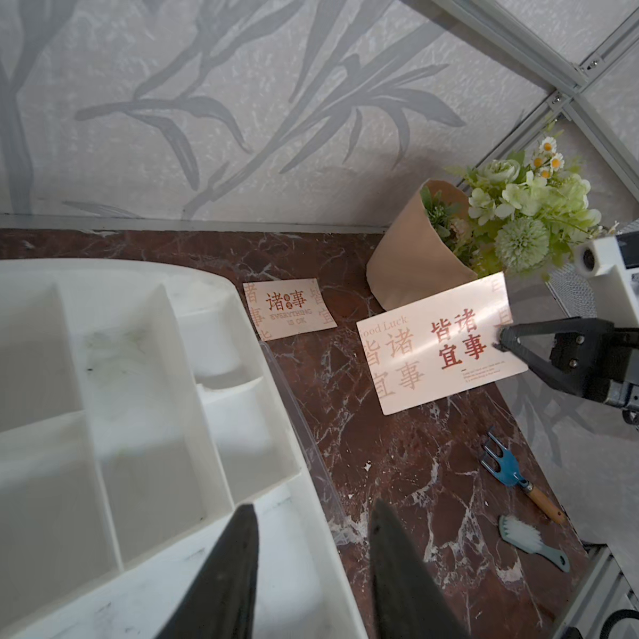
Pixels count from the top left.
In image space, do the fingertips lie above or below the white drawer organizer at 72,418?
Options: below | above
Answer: below
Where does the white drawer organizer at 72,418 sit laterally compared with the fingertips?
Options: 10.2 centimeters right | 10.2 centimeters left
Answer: 10.2 centimeters left
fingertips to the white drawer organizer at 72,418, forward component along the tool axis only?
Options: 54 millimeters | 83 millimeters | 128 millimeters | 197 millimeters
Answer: 54 millimeters
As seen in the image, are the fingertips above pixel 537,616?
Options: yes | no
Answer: yes
